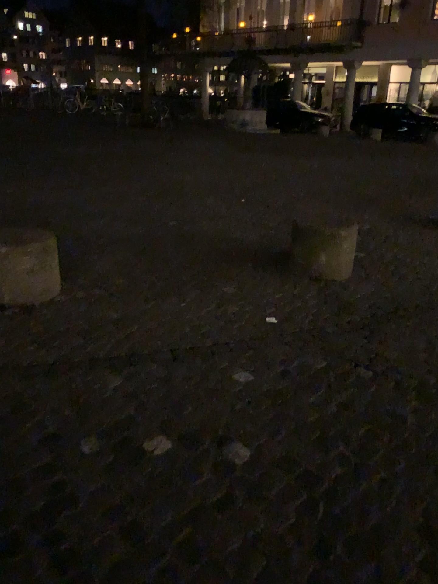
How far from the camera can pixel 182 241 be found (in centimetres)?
434

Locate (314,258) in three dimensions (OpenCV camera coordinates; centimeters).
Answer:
(71, -21, 356)

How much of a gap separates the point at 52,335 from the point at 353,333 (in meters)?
1.75

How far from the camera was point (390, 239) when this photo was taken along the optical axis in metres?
4.55

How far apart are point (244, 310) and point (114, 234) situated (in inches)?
74.8

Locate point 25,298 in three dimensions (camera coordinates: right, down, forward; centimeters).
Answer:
(-122, 8, 306)

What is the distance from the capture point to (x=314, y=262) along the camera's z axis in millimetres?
3582

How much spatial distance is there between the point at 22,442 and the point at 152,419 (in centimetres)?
51

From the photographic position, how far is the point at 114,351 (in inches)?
102

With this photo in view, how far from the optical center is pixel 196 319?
2.96 metres

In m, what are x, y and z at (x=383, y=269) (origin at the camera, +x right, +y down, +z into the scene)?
(1.32, -0.13, 3.85)

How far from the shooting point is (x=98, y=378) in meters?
2.33

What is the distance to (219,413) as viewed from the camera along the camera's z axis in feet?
6.83

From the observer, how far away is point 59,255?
12.9ft

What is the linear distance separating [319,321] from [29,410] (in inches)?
68.3

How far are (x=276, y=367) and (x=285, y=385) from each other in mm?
186

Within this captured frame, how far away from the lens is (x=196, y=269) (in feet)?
12.2
